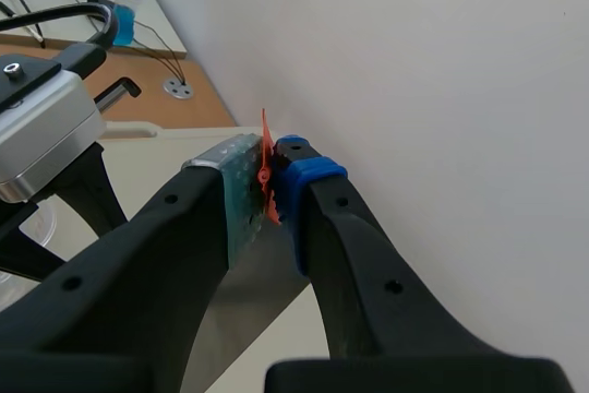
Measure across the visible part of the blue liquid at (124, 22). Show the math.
True size ≈ 9.2 cm
Endpoints: (124, 6), (124, 45)
Size in the image = 45 - 6 = 39 px
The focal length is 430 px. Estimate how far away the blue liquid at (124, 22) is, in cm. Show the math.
Distance = focal length × true size / size in the image = 430 × 9.2 / 39 = 101.4 cm
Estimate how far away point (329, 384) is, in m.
0.04
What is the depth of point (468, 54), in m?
0.63
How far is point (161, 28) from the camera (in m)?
1.16
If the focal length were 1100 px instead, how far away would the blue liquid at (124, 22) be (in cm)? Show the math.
Distance = focal length × true size / size in the image = 1100 × 9.2 / 39 = 259.5 cm
